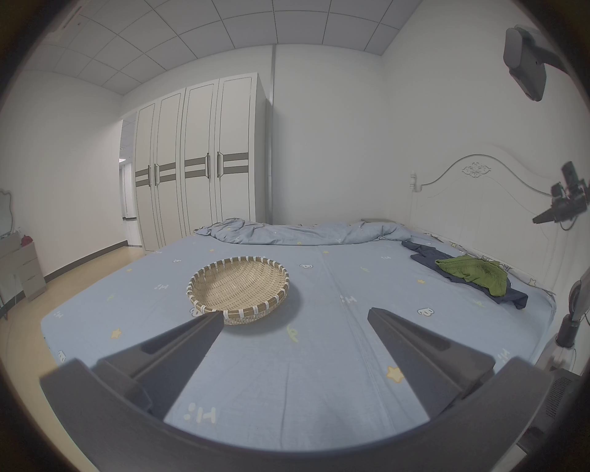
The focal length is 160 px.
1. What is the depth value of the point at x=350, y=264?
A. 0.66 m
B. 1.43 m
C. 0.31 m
A
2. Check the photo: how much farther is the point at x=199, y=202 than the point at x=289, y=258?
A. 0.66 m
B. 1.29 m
A
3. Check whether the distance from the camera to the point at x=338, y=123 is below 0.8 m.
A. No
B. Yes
A
